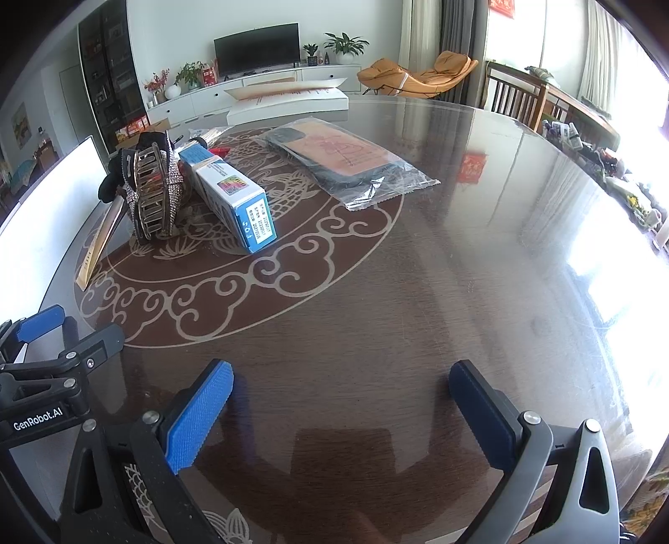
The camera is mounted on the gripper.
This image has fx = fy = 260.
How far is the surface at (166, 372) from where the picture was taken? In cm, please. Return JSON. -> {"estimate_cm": 11.4}
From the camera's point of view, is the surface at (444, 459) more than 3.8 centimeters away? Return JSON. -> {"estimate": true}
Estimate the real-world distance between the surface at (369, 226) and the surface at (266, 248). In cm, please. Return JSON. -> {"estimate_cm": 7.2}
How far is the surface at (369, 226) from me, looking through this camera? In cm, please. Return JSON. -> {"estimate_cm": 17.6}
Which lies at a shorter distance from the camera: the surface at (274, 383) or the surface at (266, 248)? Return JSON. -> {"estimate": "surface at (274, 383)"}
